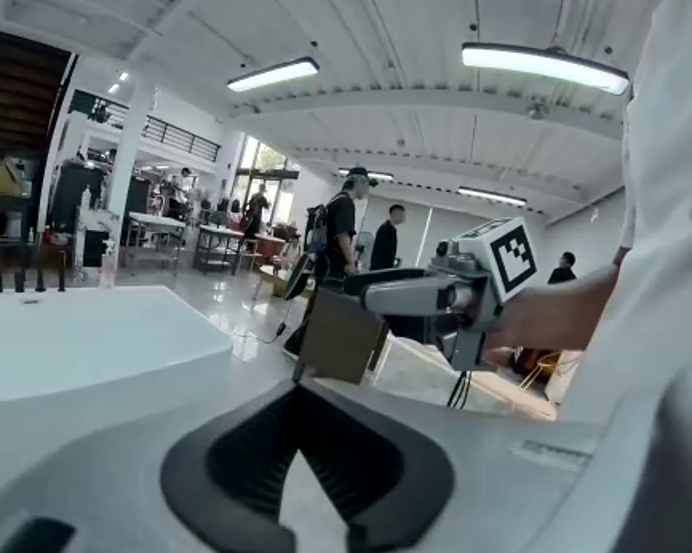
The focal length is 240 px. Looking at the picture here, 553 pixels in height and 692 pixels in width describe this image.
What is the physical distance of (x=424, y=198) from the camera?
5.612 m

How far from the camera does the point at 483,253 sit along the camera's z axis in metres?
0.227

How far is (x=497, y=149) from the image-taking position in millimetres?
3073

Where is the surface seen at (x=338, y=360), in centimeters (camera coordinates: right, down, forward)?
(-4.1, 56.8, 161.1)

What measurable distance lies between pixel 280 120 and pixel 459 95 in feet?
9.680

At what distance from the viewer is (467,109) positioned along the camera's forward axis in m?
2.112

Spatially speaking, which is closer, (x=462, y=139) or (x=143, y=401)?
(x=143, y=401)

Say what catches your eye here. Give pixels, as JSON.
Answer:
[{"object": "tub", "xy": [10, 362]}]

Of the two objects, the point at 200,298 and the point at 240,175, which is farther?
the point at 240,175

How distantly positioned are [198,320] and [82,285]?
212.6 cm

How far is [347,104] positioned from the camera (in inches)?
101.07

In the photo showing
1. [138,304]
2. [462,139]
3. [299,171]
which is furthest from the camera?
[299,171]

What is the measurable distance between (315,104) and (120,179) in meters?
2.731

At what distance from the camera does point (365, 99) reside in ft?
8.141

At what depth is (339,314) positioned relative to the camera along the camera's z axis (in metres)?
1.586

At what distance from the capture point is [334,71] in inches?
86.08

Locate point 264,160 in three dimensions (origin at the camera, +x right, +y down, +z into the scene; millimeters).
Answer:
(-1878, -2834, 5231)

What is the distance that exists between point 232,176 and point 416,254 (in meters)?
4.929
